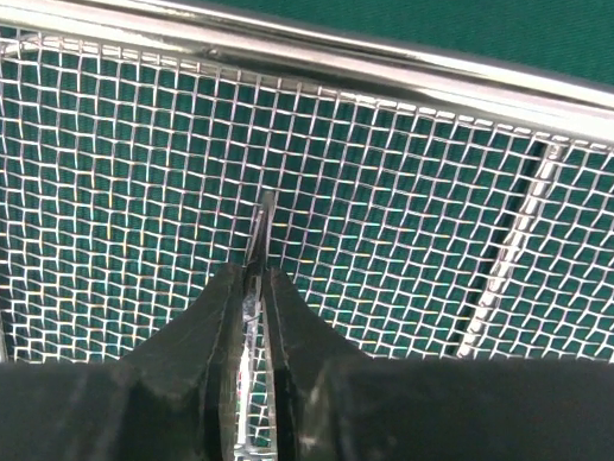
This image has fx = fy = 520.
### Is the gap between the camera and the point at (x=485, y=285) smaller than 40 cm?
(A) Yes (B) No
(A)

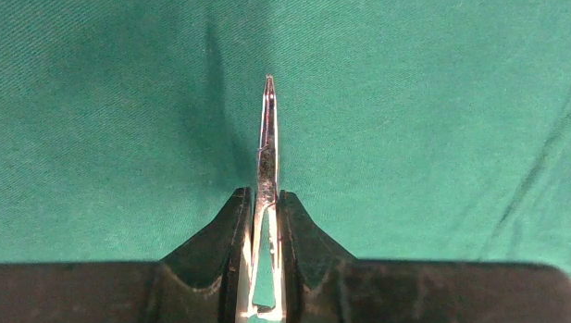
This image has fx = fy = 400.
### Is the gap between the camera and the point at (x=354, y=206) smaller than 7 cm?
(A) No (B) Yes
(A)

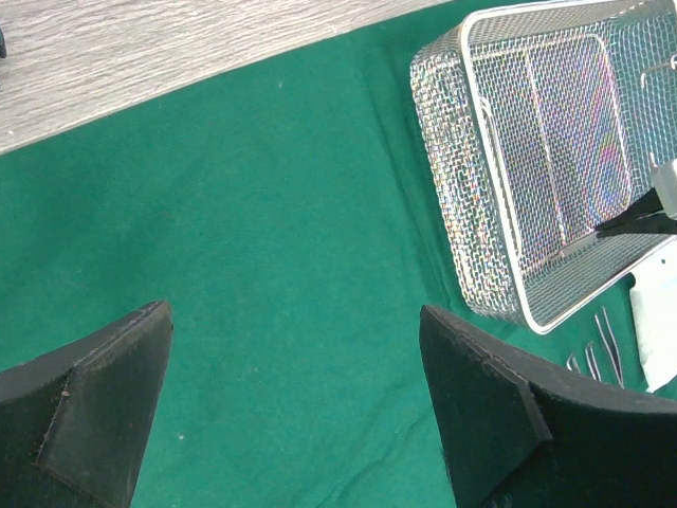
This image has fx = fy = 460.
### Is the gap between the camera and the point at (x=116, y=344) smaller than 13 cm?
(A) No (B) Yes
(B)

